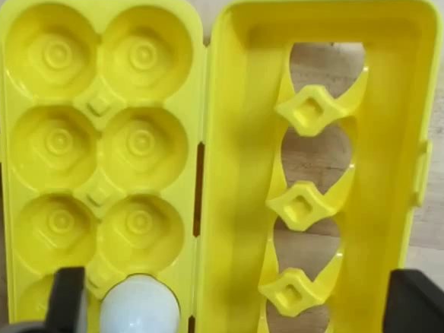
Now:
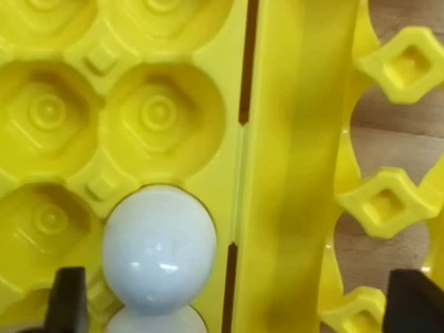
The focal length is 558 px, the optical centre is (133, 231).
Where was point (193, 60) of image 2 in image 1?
[161, 195]
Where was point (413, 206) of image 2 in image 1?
[306, 296]
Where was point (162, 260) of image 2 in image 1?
[141, 329]
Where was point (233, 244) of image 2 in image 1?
[192, 316]
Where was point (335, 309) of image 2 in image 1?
out of view
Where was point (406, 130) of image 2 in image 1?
[317, 232]
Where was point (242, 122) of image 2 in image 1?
[195, 235]
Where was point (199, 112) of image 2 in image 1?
[168, 221]
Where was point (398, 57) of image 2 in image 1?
[293, 200]
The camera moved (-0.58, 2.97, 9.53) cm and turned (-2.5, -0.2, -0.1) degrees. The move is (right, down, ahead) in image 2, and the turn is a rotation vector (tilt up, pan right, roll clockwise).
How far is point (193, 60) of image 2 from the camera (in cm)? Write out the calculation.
Same point in image 1: (161, 195)
Lens distortion: small
Without the rotation = (161, 195) rotated by (2.5, 0.2, 0.1) degrees = (163, 171)
Shift in y = 171 − 60 = 111 px
Pixels from centre = 171 − 231 = -60 px
Depth = (focal length × move down − pixels from centre × move ahead) ÷ shift = (558 × 2.97 − (-60) × 9.53) ÷ 111 = (1657.26 − (-571.8)) ÷ 111 = 2229.06 ÷ 111 = 20.1 cm
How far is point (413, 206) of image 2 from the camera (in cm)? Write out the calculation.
Same point in image 1: (306, 296)
Lens distortion: small
Without the rotation = (306, 296) rotated by (2.5, 0.2, 0.1) degrees = (307, 272)
Shift in x = 307 − 413 = -106 px
Pixels from centre = 307 − 133 = 174 px
Depth = (focal length × move right − pixels from centre × move ahead) ÷ shift = (558 × (-0.58) − 174 × 9.53) ÷ (-106) = (-323.64 − 1658.22) ÷ (-106) = -1981.86 ÷ (-106) = 18.7 cm
